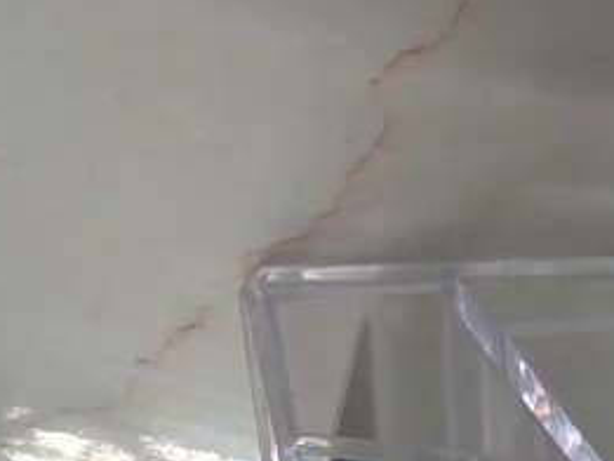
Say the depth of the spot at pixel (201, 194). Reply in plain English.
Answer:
The spot at pixel (201, 194) is at a depth of 144 mm.
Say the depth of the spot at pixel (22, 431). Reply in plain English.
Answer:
The spot at pixel (22, 431) is at a depth of 168 mm.
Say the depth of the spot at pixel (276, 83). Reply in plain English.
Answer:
The spot at pixel (276, 83) is at a depth of 135 mm.
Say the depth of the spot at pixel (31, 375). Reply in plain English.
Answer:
The spot at pixel (31, 375) is at a depth of 163 mm.
